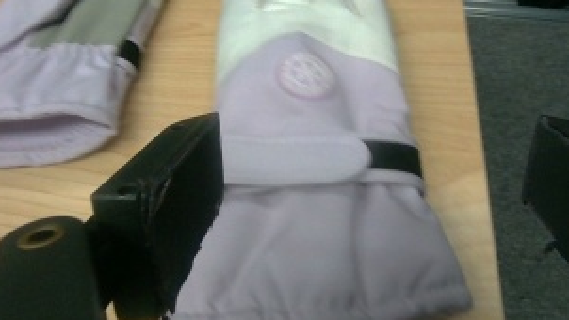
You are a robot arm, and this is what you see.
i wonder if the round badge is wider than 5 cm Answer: no
